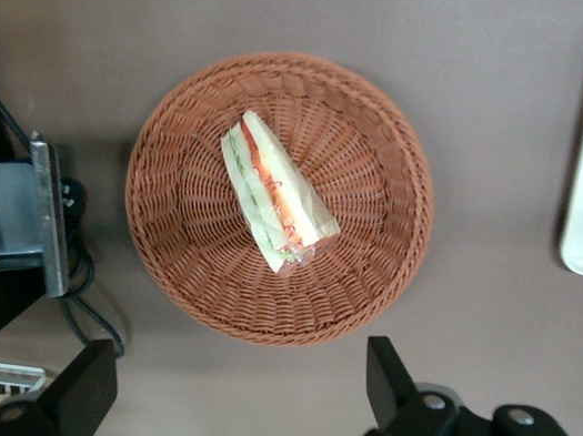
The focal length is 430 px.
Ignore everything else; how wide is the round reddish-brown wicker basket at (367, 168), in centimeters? 29.2 centimeters or so.
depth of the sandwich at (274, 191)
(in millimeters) About 360 millimeters from the camera.
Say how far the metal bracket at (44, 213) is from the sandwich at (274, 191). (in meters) My estimate is 0.218 meters.
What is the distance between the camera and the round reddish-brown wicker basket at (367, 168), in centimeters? 43.4 centimeters or so.
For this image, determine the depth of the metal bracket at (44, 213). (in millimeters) Looks like 396 millimeters.
